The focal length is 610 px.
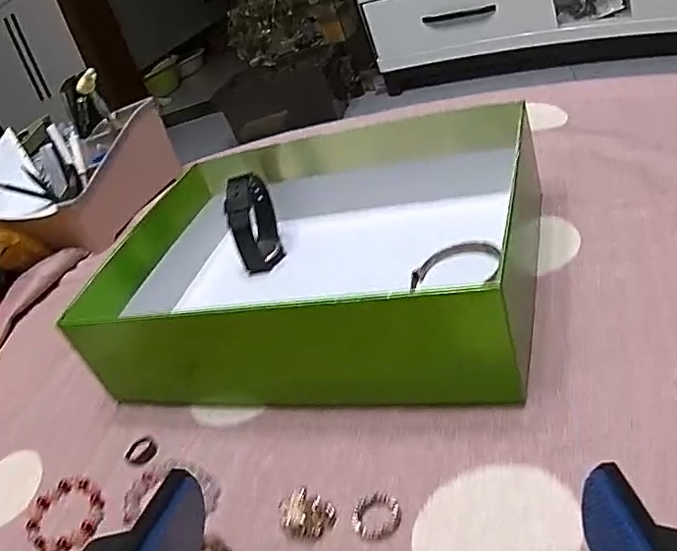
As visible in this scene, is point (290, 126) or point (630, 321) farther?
point (290, 126)

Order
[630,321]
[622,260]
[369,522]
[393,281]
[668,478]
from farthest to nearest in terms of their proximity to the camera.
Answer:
1. [393,281]
2. [622,260]
3. [630,321]
4. [369,522]
5. [668,478]

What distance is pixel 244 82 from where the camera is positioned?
1.96 m

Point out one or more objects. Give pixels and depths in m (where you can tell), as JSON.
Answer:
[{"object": "black watch", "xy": [254, 225], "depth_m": 0.474}, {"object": "green box", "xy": [308, 348], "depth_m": 0.295}, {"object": "silver bangle", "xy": [455, 264]}, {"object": "red bead bracelet", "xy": [68, 515]}]

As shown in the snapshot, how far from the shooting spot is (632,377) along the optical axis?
0.27 meters

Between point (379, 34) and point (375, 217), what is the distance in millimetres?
1591

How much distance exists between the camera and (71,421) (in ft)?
1.30

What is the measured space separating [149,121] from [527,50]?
1.49 m

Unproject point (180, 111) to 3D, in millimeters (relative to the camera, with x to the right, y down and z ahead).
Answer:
(-809, -831, 2920)

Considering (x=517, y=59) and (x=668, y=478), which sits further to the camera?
(x=517, y=59)

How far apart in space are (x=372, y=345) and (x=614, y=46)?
5.985 ft

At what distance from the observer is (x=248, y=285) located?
0.45 meters

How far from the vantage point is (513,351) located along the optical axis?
258 mm

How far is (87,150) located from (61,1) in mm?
2317

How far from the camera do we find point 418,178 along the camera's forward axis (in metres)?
0.45

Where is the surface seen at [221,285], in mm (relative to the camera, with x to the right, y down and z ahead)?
(-92, 7, 468)

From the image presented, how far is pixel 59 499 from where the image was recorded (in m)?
0.34

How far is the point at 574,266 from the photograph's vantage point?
34.8 centimetres
